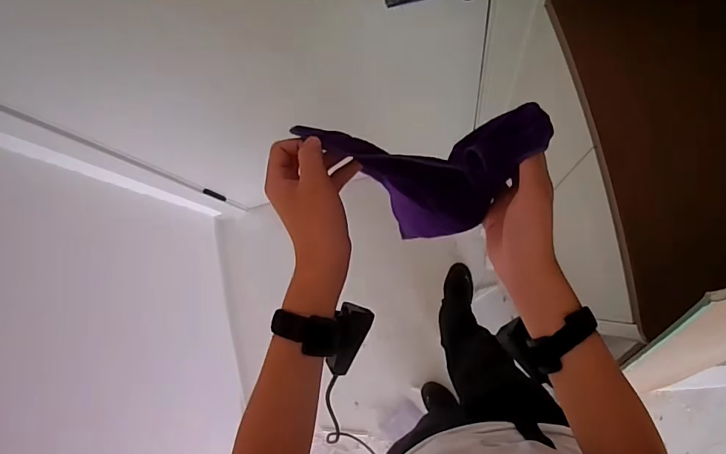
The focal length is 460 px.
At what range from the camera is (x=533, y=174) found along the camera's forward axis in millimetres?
398

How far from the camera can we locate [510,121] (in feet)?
1.454

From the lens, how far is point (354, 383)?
1465mm

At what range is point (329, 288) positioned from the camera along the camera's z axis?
40.9 centimetres

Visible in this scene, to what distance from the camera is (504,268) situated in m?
0.397

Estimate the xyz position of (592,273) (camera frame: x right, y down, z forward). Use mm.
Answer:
(338, 60, 614)

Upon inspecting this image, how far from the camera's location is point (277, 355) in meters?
0.400

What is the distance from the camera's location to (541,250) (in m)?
0.376

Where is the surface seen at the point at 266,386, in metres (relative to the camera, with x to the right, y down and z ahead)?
(-0.092, 0.142, 0.395)

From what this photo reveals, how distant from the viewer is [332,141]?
44.6 cm

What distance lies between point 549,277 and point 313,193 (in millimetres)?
219

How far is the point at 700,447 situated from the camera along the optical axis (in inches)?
45.79

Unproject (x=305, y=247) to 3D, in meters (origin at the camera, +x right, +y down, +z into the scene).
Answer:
(-0.051, 0.017, 0.405)
